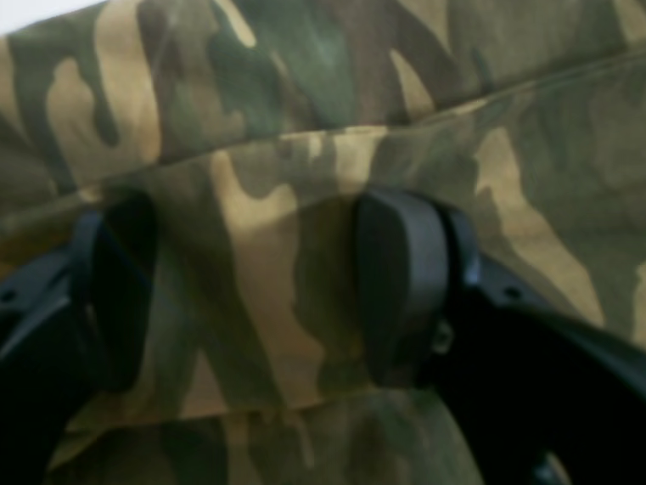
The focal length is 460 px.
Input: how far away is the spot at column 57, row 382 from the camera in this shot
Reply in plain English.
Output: Measured from the camera, the spot at column 57, row 382 is 76 millimeters away.
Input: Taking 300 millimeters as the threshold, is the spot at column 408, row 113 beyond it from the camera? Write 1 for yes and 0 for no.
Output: 0
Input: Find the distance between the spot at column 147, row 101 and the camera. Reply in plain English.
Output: Measured from the camera, the spot at column 147, row 101 is 112 millimeters away.
